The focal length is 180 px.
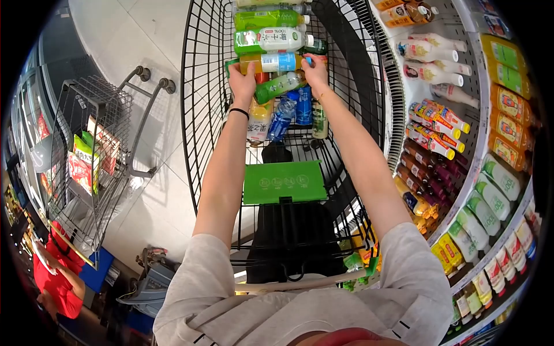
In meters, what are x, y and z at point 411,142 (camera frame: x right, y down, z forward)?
(0.656, -0.144, 0.667)

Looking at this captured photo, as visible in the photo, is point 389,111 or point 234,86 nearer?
point 234,86

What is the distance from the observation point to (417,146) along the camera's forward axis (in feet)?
2.090

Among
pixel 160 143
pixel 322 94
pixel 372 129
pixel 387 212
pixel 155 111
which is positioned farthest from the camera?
pixel 160 143

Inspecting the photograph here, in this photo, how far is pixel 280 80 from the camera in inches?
19.34

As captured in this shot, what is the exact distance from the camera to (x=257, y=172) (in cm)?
60.0

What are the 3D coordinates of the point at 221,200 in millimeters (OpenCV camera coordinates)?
(-101, 52, 316)

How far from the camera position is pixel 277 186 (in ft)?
1.830

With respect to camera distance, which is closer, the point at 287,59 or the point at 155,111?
the point at 287,59

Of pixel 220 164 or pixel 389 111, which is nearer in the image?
pixel 220 164

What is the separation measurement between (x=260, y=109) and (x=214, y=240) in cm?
45.9

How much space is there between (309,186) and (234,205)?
10.87 inches

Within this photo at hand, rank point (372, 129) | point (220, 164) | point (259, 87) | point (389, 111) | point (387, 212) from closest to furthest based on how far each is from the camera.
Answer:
1. point (387, 212)
2. point (220, 164)
3. point (259, 87)
4. point (389, 111)
5. point (372, 129)

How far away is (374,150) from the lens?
0.294 m

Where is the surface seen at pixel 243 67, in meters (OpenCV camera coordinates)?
(-0.094, -0.305, 0.445)

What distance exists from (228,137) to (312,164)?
0.336 m

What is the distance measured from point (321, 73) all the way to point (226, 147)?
318 millimetres

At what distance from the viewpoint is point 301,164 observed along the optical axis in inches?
24.41

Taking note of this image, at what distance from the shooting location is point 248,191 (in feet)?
1.789

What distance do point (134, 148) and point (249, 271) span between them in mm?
860

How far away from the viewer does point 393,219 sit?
0.797 feet

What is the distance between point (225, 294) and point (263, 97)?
50.6cm

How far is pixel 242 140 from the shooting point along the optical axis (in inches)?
15.66
